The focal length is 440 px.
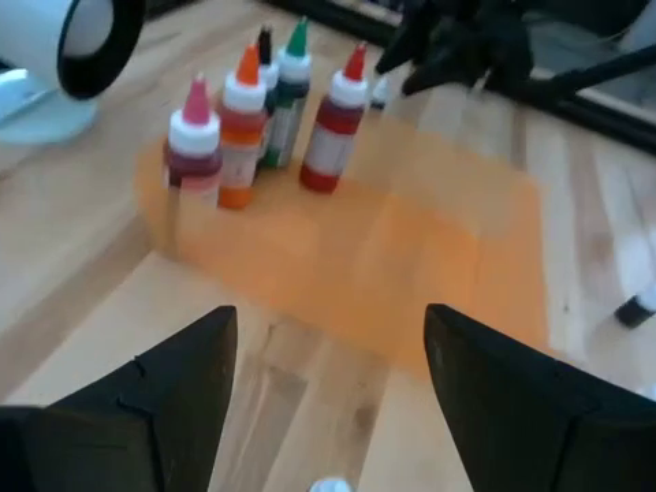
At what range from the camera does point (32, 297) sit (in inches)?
9.48

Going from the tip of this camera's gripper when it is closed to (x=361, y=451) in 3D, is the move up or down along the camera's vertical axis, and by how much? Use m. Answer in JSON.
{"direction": "down", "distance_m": 0.090}

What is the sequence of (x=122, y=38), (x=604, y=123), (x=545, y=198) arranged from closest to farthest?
(x=122, y=38) → (x=545, y=198) → (x=604, y=123)

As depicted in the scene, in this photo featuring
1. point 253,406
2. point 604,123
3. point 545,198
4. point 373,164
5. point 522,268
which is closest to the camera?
point 253,406

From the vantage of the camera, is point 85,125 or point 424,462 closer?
point 424,462

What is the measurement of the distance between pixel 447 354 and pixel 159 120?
376 millimetres

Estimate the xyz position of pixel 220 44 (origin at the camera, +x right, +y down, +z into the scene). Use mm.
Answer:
(-135, -252, 545)

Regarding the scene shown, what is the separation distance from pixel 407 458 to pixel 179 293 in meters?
0.16

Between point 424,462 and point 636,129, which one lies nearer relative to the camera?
point 424,462

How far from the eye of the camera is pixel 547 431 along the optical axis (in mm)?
63

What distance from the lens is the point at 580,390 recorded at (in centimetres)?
6.6

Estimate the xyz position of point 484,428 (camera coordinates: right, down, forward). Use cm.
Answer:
(2.8, 3.2, 8.0)

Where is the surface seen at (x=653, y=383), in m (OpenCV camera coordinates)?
(0.236, 0.100, 0.337)

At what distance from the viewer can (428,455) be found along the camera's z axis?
24.7 cm

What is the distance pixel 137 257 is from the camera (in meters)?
0.28

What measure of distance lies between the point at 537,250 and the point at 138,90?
378 millimetres

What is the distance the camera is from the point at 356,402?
0.26 m

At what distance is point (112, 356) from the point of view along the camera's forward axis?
23.2cm

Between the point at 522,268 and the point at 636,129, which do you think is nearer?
the point at 522,268

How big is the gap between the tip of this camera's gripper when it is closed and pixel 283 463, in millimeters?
144

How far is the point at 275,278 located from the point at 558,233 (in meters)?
0.32

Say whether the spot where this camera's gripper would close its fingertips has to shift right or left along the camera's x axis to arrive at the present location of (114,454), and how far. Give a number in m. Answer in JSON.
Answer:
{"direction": "left", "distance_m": 0.026}

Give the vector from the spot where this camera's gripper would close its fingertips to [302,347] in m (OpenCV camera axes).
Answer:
(-0.017, 0.042, 0.161)

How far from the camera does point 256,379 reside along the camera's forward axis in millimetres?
248

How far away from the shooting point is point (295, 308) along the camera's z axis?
0.28 metres

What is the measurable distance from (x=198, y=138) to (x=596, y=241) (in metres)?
0.40

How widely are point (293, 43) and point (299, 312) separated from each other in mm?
195
